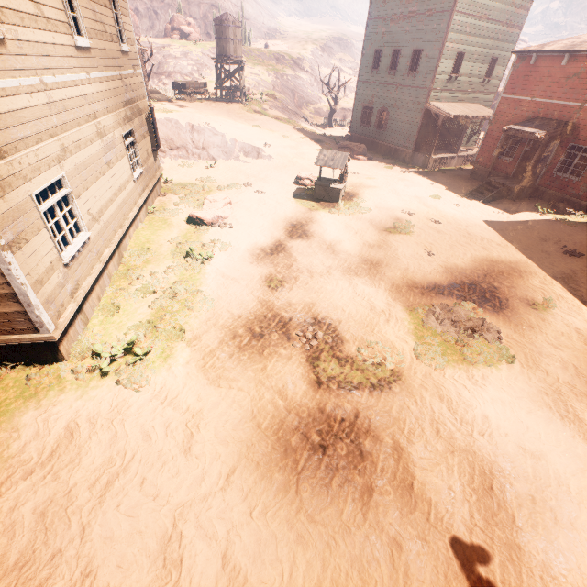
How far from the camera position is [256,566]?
4.12 m

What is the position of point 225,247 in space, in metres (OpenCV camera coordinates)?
(-2.57, -1.74, 11.05)

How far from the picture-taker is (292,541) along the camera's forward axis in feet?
14.3

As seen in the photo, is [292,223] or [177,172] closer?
[292,223]

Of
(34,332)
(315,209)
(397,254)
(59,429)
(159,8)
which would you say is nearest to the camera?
(59,429)

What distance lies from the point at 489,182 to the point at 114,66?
19.5 meters

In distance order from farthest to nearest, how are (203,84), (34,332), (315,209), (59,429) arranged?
1. (203,84)
2. (315,209)
3. (34,332)
4. (59,429)

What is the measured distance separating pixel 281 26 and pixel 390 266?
80.3 m

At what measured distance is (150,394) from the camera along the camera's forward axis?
6102 millimetres

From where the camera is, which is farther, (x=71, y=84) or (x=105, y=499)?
(x=71, y=84)

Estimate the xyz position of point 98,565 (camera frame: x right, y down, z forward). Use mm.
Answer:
(-2669, 3724, 4020)

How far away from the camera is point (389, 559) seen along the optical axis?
4.27 m

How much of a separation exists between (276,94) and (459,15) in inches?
1004

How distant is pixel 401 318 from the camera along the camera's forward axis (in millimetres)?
8453

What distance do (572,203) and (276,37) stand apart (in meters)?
70.7

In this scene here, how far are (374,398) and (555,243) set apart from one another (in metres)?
12.8

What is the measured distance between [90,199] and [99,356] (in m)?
4.17

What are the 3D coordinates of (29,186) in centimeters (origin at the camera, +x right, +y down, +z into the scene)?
(-496, -201, 552)

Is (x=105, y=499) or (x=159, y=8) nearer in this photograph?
(x=105, y=499)

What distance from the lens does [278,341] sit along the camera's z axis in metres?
7.50

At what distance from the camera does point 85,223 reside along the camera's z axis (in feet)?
24.5

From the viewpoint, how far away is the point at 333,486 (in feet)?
16.3

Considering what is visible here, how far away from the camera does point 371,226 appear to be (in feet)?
43.8
